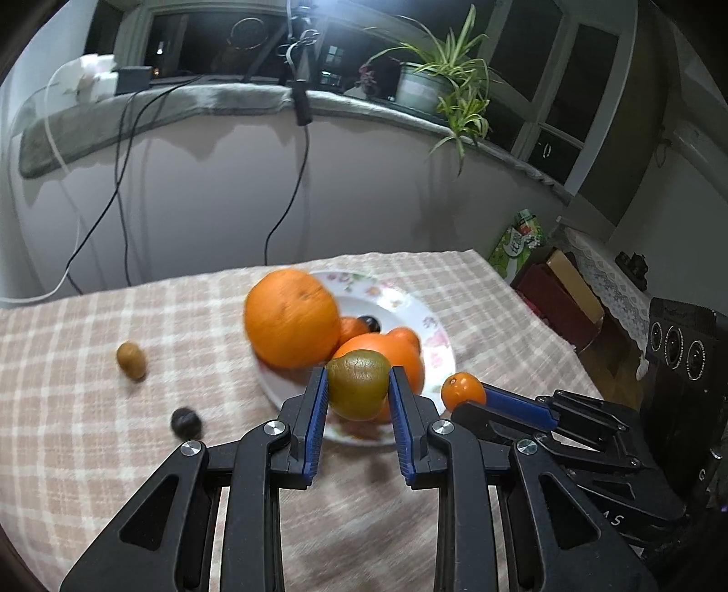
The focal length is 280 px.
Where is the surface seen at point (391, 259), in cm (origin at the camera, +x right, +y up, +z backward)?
(4.7, 6.2, -39.8)

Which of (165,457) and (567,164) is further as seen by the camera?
(567,164)

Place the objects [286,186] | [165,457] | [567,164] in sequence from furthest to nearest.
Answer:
[567,164] > [286,186] > [165,457]

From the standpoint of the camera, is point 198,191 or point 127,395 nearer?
point 127,395

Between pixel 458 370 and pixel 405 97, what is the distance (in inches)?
20.53

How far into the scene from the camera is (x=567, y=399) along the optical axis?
139 mm

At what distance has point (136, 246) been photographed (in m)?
0.338

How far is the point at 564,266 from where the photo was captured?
661mm

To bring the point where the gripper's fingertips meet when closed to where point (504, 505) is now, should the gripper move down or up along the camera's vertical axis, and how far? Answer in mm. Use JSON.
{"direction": "down", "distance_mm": 25}

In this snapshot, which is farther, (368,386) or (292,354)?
(292,354)

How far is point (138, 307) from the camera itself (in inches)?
8.53

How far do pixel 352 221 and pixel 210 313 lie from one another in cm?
35.0

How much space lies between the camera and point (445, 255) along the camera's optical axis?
1.502 feet

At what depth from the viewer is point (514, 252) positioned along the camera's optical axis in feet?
2.525

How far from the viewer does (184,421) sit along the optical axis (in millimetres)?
152

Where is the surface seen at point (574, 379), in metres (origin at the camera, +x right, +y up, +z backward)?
(0.317, -0.112, -0.309)

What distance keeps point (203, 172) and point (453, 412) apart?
1.354ft

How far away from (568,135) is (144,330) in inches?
89.39

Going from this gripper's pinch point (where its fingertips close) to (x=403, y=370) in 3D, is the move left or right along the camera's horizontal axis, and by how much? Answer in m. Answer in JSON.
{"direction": "right", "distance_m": 0.020}

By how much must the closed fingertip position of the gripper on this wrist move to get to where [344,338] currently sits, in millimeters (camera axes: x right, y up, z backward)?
(-11, 7, -89)

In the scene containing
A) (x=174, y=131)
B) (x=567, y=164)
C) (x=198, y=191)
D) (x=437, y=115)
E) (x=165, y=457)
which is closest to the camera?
(x=165, y=457)

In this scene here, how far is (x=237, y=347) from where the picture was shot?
9.04 inches

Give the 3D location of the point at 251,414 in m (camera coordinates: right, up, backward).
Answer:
(-0.082, -0.085, -0.191)

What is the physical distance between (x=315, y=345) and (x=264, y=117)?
1.078ft

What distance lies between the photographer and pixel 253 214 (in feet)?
1.367

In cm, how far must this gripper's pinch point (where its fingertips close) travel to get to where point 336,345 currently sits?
7.1

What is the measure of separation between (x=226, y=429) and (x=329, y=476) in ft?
0.271
